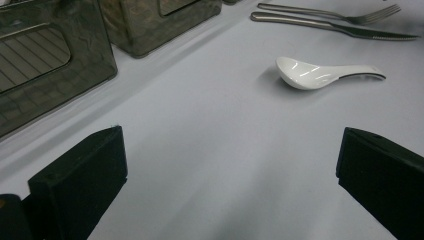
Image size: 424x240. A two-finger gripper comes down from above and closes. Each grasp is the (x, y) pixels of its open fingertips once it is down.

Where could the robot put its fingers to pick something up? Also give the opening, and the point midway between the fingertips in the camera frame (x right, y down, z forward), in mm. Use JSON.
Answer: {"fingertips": [[303, 59], [342, 102]], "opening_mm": 65, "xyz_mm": [112, -42, 221]}

